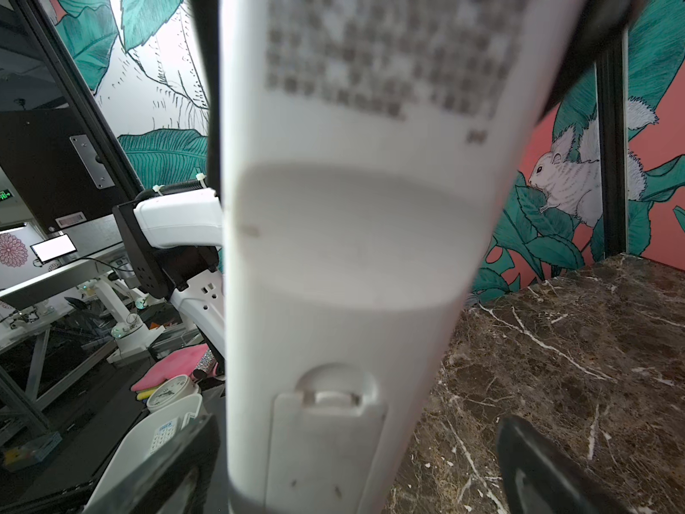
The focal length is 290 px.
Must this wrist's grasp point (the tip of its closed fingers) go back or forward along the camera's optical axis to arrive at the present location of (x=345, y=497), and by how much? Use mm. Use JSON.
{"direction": "back", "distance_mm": 18}

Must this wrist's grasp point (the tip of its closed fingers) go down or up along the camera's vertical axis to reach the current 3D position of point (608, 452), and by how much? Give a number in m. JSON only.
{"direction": "down", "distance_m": 0.169}

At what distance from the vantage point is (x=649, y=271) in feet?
1.841

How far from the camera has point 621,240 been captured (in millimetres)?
671

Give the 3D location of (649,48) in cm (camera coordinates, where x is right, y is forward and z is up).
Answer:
(56.8, 51.7, 36.1)

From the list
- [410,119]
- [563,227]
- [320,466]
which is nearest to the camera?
[410,119]

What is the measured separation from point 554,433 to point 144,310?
1.418 meters

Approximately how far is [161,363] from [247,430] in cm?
107.8

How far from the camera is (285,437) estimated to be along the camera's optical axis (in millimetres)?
66

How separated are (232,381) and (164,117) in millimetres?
706

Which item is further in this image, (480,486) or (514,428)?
(480,486)

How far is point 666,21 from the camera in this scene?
483 millimetres

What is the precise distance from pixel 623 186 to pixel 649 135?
112 millimetres

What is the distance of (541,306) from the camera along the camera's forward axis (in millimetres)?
589

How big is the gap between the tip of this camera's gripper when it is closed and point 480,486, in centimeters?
37.8

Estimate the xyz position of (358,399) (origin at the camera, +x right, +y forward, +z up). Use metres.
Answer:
(0.004, 0.062, -0.029)

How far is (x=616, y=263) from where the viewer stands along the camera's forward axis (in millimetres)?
621

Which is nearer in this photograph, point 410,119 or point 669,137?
point 410,119

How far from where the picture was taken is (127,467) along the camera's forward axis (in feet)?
1.792

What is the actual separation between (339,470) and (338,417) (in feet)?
0.057

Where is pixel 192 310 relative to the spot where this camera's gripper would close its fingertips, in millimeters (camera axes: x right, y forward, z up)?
(-204, 301, -14)

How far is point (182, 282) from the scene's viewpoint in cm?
38.6

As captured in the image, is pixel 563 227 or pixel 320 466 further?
pixel 563 227

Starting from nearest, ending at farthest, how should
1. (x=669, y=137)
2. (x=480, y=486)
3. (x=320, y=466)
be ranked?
(x=320, y=466), (x=480, y=486), (x=669, y=137)

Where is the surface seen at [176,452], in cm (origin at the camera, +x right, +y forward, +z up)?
(-4.2, 7.4, -4.6)

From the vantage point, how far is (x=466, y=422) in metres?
0.430

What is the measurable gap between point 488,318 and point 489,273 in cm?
14.7
